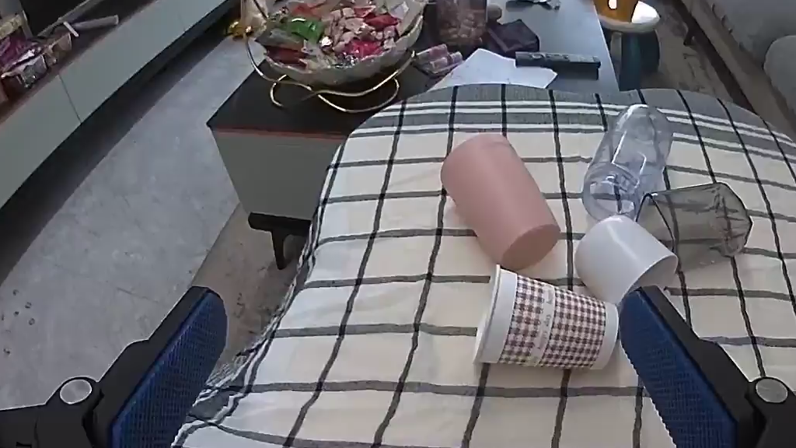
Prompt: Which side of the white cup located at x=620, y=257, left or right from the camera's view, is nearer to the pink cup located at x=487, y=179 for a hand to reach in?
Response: left

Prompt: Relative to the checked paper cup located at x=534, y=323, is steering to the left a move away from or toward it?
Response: away from

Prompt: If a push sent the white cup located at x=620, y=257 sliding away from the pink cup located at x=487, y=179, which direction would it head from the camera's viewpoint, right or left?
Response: right

